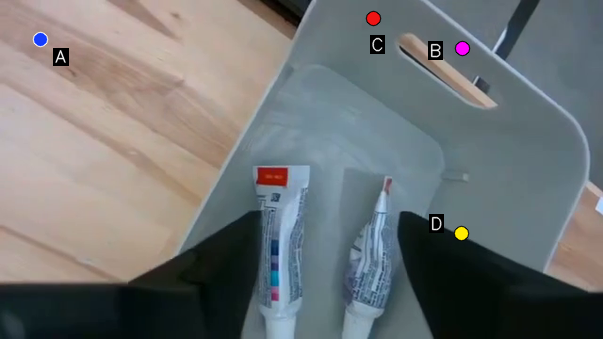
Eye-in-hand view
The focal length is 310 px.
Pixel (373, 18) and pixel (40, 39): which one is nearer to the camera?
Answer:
pixel (373, 18)
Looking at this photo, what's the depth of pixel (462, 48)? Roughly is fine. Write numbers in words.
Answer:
twelve centimetres
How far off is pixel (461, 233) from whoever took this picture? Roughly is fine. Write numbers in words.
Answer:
seventeen centimetres
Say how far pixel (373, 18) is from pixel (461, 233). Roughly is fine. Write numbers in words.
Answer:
twelve centimetres
